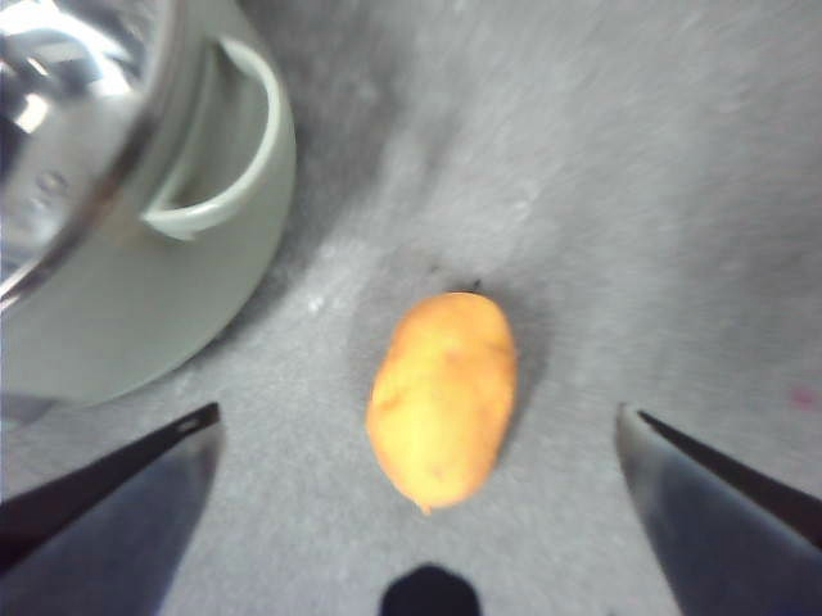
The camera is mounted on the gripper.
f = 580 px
| width across the oval orange-brown potato seen at 441,404 | 0.059 m |
| the oval orange-brown potato seen at 441,404 actual length | 0.092 m |
